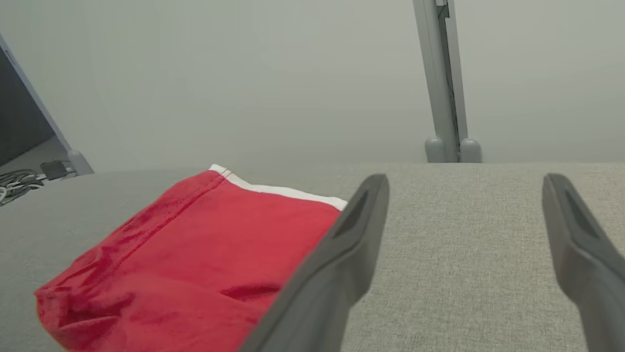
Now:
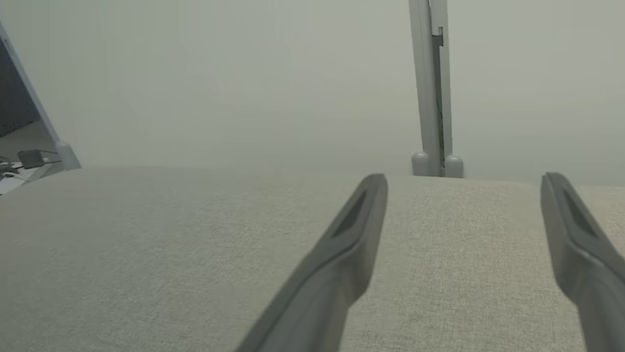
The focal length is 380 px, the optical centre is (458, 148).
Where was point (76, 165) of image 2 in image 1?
[87, 171]
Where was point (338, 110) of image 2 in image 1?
[343, 97]
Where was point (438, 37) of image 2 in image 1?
[443, 8]
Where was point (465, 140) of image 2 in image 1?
[479, 119]
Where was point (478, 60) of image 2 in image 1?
[488, 30]
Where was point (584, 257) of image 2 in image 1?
on the gripper
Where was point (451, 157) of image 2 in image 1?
[466, 141]
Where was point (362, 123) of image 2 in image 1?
[369, 110]
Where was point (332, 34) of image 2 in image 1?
[329, 15]
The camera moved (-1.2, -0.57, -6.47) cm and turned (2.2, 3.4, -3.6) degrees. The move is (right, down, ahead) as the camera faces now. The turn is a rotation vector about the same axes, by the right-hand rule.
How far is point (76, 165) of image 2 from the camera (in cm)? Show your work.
In image 1: (87, 171)
Lens distortion: too large to triangulate
Depth ≈ 99.2 cm
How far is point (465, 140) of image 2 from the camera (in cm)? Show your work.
In image 1: (479, 119)
Lens distortion: small
With the camera's turn undone = (479, 119) rotated by (-2.2, -3.4, 3.6) degrees = (458, 134)
Parallax in x = 458 - 465 = -7 px, too small to triangulate
Depth ≈ 79.9 cm
